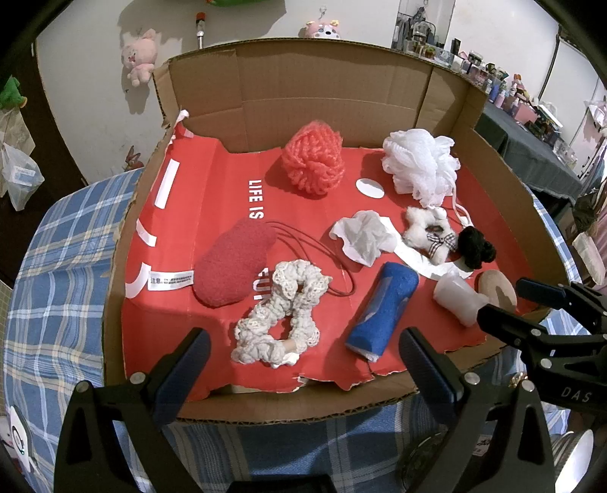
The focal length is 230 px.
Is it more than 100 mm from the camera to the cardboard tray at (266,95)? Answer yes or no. yes
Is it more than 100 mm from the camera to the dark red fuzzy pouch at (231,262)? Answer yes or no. yes
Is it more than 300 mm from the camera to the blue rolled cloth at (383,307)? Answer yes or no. no
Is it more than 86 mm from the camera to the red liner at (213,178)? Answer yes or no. yes
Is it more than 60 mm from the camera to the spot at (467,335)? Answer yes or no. yes
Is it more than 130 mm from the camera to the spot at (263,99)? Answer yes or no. yes
